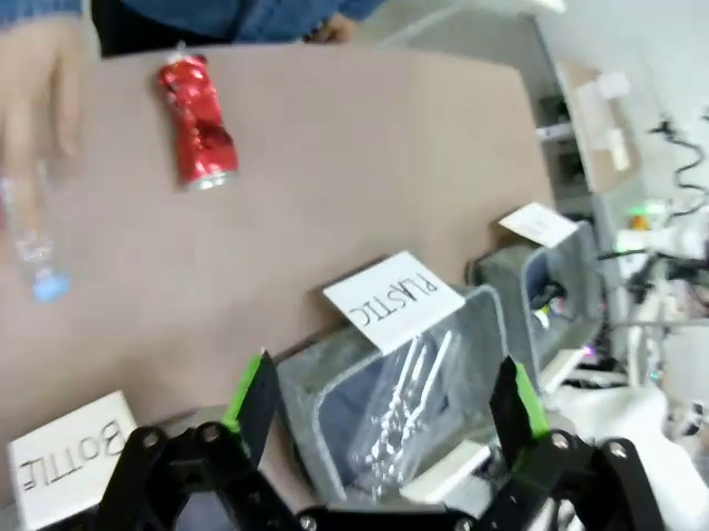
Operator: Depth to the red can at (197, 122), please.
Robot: approx. 32.4 cm
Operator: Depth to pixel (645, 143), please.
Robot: approx. 234.2 cm
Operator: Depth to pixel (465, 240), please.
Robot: approx. 59.8 cm
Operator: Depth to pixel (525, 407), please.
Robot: approx. 10.8 cm
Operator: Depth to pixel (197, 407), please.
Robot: approx. 35.6 cm
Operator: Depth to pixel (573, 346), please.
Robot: approx. 66.0 cm
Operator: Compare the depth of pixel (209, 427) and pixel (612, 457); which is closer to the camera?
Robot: pixel (612, 457)
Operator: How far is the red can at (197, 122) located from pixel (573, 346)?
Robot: approx. 69.5 cm
